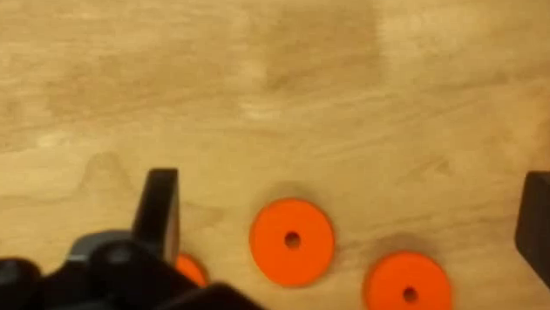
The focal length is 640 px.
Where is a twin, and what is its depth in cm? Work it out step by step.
Pixel: (409, 274)
Opposite edges: (362, 291), (452, 291)
Size in pixels = 452 − 362 = 90 px
Actual size ≈ 3.9 cm
Depth = focal length × actual size / size in pixels = 640 × 3.9 / 90 = 27.7 cm
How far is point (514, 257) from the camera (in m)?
0.29
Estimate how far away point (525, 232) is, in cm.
15.7
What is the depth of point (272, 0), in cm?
30.1
